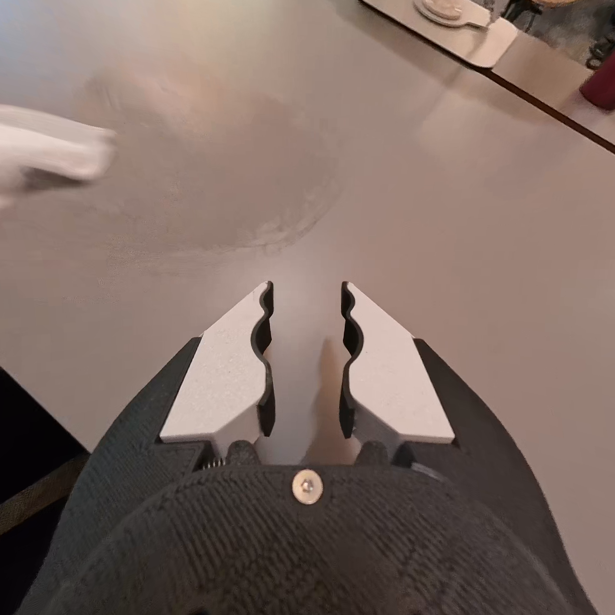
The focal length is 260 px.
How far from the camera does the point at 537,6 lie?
129.4cm

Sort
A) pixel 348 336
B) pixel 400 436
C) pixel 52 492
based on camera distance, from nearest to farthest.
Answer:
pixel 400 436
pixel 348 336
pixel 52 492

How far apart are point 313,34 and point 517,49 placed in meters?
0.322

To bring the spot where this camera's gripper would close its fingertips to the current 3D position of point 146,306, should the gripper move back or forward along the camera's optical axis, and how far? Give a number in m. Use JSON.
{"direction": "forward", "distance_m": 0.028}

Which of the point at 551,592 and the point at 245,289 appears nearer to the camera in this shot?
the point at 551,592

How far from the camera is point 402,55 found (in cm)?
34.3

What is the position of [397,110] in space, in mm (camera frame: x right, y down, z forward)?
(105, -231, 302)

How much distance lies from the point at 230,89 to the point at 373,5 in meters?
0.285

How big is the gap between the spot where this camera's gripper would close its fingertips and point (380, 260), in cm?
9.9

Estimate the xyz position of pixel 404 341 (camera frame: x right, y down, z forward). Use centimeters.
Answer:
(3.4, 1.2, 9.1)

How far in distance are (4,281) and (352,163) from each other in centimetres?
29.3

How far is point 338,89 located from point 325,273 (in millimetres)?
241

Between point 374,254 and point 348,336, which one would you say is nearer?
point 348,336

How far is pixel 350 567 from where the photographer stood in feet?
0.133

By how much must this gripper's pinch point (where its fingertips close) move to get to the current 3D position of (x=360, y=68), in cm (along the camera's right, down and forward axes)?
(6.5, -28.1, 16.6)

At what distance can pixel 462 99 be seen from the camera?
0.329 m

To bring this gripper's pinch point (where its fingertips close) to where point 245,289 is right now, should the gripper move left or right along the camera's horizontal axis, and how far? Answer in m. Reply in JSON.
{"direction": "left", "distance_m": 0.047}

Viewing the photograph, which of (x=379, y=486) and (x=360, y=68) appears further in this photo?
(x=360, y=68)

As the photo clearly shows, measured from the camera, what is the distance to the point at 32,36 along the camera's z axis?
25.5cm

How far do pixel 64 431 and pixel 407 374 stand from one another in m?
0.465

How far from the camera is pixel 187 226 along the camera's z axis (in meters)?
0.208

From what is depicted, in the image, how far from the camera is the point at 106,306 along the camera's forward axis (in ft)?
0.581

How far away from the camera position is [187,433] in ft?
0.205

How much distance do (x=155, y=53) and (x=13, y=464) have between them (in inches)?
19.64

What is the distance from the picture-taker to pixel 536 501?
0.169 feet

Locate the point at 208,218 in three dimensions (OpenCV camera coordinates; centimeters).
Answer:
(-8.2, -7.3, 21.4)

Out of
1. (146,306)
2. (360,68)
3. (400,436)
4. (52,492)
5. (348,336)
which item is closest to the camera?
(400,436)
